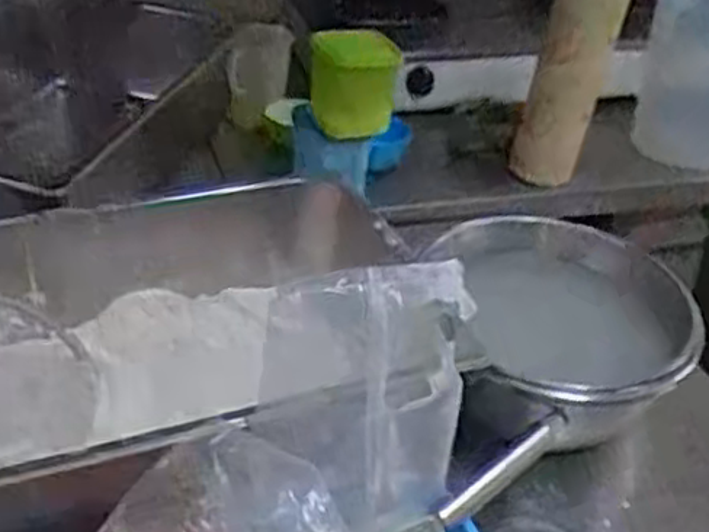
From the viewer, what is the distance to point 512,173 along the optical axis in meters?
1.227

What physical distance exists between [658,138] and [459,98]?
12.01 inches

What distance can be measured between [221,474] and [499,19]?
102.9 cm

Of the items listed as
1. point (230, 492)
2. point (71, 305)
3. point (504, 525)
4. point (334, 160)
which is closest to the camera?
point (230, 492)

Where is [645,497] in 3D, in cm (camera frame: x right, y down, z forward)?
(26.7, 21.2, 85.8)

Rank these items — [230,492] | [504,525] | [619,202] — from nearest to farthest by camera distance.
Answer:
[230,492] < [504,525] < [619,202]

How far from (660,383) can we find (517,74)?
721 mm

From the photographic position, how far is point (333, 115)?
1103mm

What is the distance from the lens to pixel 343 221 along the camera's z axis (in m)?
0.977

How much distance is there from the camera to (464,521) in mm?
758

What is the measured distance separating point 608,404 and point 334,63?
510 millimetres

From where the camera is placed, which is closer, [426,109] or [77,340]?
[77,340]

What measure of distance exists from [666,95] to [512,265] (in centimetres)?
51.5

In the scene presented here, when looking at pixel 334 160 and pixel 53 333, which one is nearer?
pixel 53 333

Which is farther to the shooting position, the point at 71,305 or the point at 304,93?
the point at 304,93

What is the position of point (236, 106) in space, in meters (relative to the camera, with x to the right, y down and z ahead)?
(-0.154, -0.208, 1.220)

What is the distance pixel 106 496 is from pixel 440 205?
0.621m

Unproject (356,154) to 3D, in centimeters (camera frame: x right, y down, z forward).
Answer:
(0.3, -13.6, 114.3)

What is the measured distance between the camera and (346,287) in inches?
26.31

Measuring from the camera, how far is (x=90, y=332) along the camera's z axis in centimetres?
94.7

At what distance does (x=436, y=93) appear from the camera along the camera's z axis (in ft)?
4.496

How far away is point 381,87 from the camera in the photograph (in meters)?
1.099

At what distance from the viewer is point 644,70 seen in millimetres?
1365
